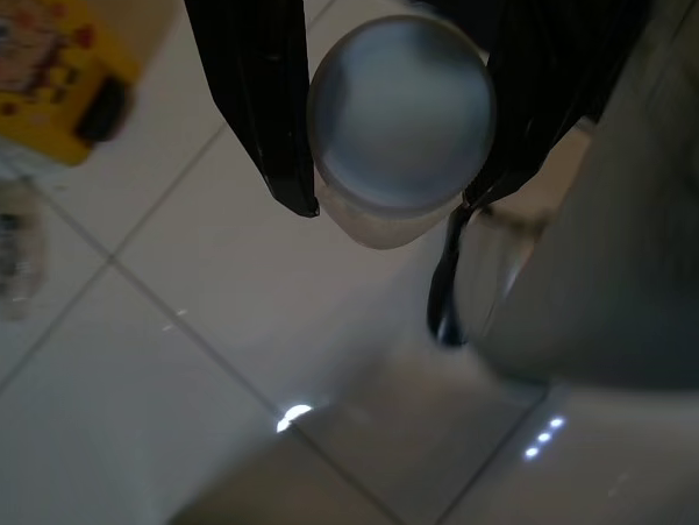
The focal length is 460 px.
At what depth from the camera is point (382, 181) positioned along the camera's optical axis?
0.09 meters

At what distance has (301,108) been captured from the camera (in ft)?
0.27

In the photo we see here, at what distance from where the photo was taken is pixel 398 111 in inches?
3.18

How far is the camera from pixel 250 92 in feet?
0.24

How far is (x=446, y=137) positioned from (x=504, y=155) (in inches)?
0.51

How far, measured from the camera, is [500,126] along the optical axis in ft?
0.28

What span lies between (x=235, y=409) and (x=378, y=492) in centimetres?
22.7

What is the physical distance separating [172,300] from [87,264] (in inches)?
5.45

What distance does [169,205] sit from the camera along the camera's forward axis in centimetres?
66.3

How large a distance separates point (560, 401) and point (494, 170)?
56.4cm

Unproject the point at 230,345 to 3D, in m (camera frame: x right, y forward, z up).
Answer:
(-0.169, 0.653, -0.118)

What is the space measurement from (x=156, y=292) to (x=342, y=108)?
66.2cm

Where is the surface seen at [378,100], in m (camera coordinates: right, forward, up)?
(0.005, 0.081, 0.028)

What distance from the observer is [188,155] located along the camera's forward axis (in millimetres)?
654

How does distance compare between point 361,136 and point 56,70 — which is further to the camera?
point 56,70

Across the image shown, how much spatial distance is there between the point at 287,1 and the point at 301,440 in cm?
63.5

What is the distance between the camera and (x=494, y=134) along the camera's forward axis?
85 mm

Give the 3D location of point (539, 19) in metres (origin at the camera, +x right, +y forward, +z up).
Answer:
(0.029, 0.070, 0.037)

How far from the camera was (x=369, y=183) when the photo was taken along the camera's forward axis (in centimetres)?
8.6

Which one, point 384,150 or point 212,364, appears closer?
point 384,150
